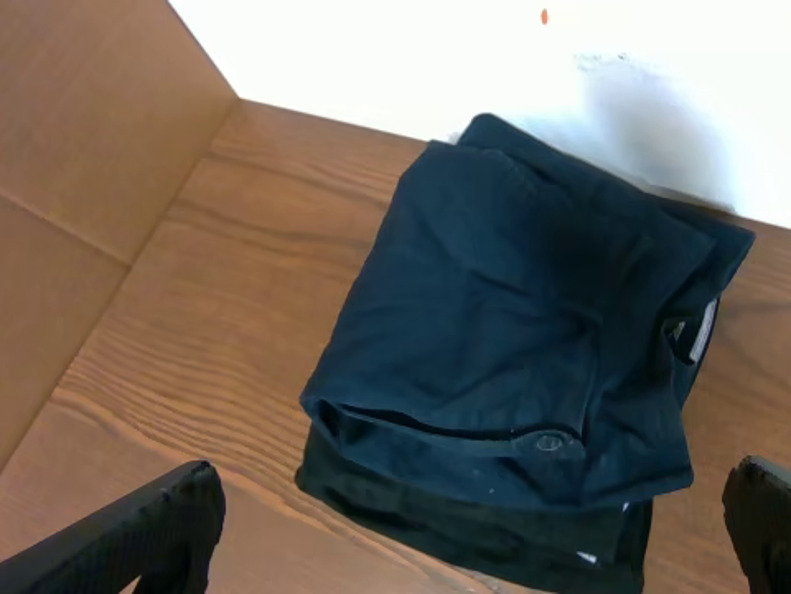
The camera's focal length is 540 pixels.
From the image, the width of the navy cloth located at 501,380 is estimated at 24.3 cm.
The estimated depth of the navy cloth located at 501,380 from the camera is 34.4 cm.
